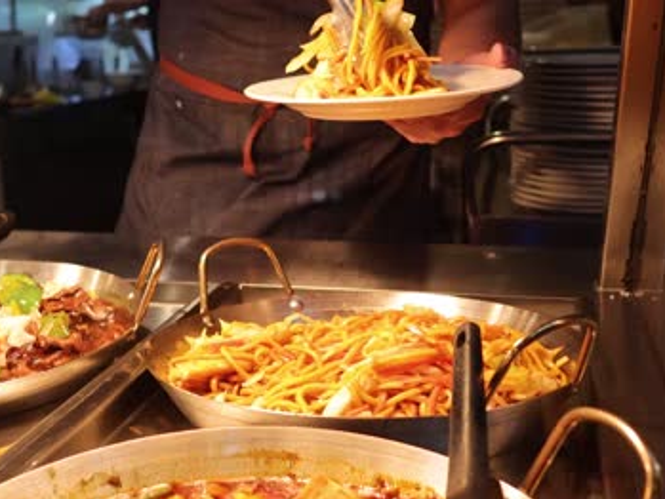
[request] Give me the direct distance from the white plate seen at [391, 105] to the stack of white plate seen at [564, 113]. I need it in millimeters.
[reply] 1211 mm.
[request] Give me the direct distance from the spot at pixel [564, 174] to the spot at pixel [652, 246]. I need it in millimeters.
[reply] 892 mm.
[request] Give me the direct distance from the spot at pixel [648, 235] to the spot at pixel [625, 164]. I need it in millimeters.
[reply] 78 mm.
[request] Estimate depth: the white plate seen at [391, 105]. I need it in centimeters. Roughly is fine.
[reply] 121 cm.
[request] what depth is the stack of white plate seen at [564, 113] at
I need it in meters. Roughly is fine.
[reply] 2.36 m.
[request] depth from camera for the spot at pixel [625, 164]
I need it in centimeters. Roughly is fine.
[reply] 141 cm.
